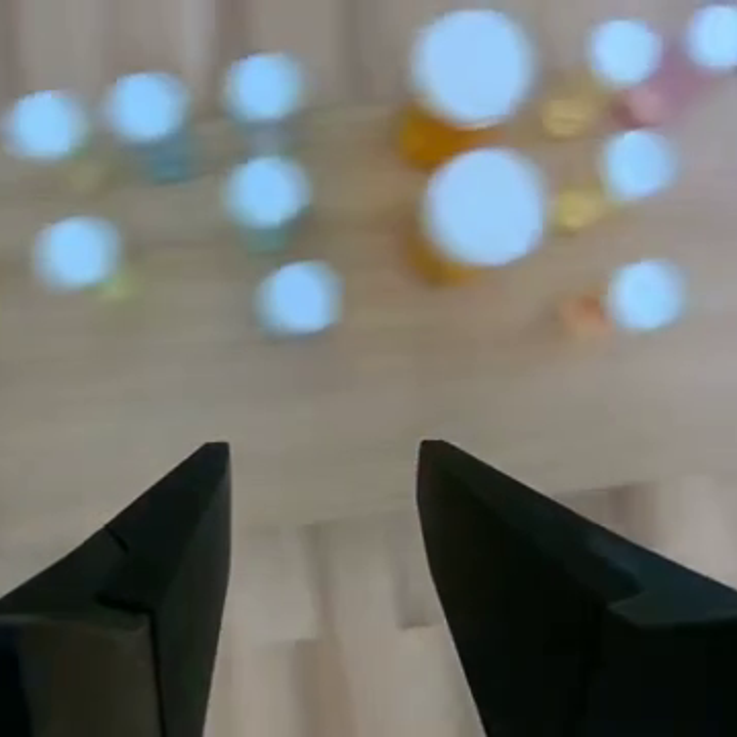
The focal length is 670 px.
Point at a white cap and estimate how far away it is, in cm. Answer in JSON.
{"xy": [473, 54], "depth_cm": 25.4}
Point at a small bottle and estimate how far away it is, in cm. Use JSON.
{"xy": [146, 105], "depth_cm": 25.7}
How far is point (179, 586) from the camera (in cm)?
6.7
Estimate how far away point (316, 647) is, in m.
0.346
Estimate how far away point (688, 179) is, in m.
0.319
